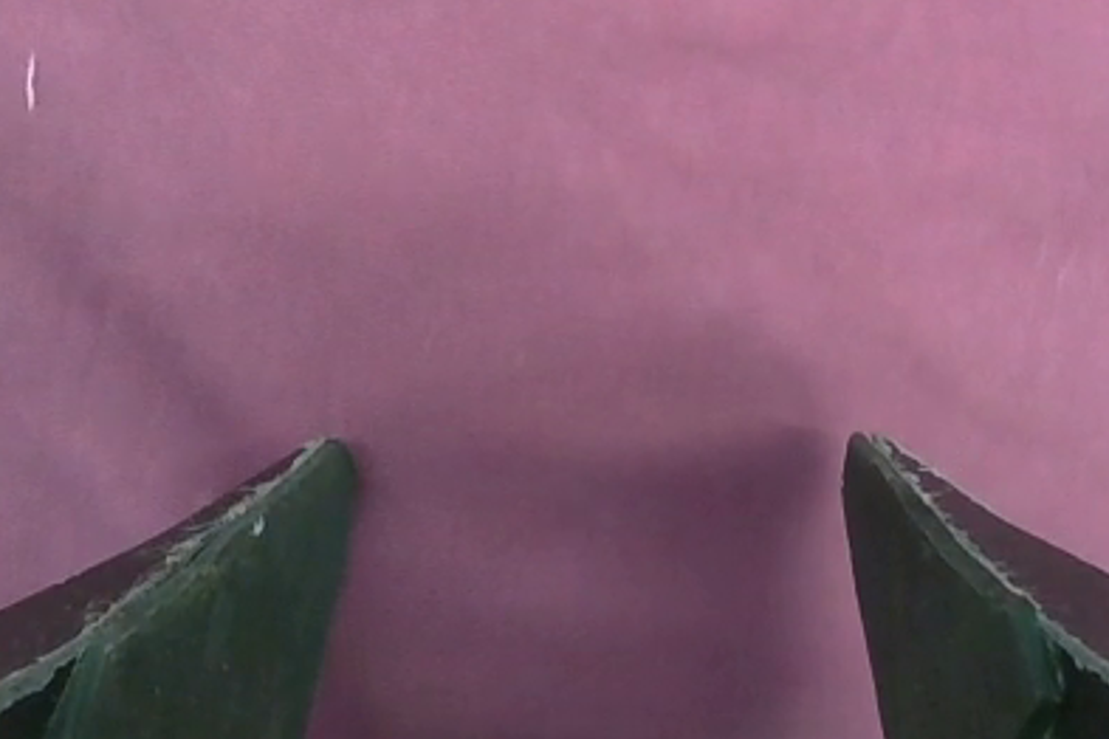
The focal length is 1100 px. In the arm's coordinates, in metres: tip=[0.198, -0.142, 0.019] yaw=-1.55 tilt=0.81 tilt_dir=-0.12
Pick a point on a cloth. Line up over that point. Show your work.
Cloth: at (588, 55)
Where the gripper would land: (594, 451)
Error right in the picture: about -0.001 m
Error up in the picture: about 0.054 m
Picture right, in the arm's axes = (cos(yaw), sin(yaw)) = (cos(-1.55), sin(-1.55)) = (0.021, -1.000)
Picture up, in the arm's axes = (-sin(yaw), cos(yaw)) = (1.000, 0.021)
Move = error right * picture right + error up * picture up = -0.001 * (0.021, -1.000) + 0.054 * (1.000, 0.021) = (0.054, 0.002) m
New position = tip + move = (0.198, -0.142) + (0.054, 0.002) = (0.252, -0.140) m
Length of the move = sqrt(0.054^2 + 0.002^2) = 0.054 m
Already lined up (within 0.02 m)? 0.054 >= 0.02, so no
